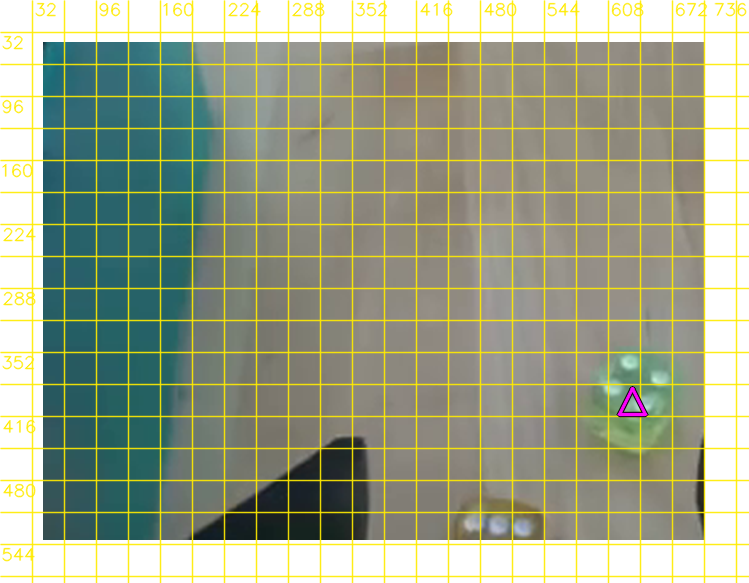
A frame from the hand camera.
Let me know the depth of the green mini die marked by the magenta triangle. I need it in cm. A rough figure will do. 13
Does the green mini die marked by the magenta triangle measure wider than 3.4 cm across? No
